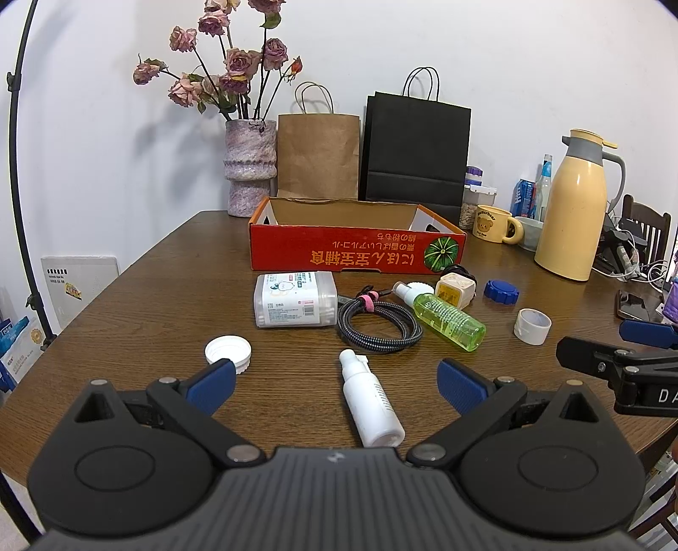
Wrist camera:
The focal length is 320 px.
(1) What's the distance to the spot at x=454, y=288 from the camera position, in centimetres? Leave out the unit.
Solution: 37.7
(2) I'd like the distance from the camera to the brown paper bag at x=318, y=154. Report lengths in centimetres. Leave out the unit.
Solution: 73.5
(3) How much distance separates the camera from the empty red cardboard box at x=358, y=250, in centimetres? Leave out the unit.
Solution: 45.3
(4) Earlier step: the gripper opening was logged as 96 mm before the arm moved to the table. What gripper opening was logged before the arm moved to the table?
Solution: The logged gripper opening was 96 mm.
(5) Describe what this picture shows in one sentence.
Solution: A dark gripper with blue pads reaches over a brown wooden table holding bottles, a coiled cable, a red box, paper bags, a vase of dried-looking flowers and a yellow flask.
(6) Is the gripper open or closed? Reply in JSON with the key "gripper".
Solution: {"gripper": "open"}
(7) So which is further, the blue cap at x=501, y=291 or the green spray bottle at x=445, y=316?
Solution: blue cap
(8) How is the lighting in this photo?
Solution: The scene is brightly and fairly evenly lit.
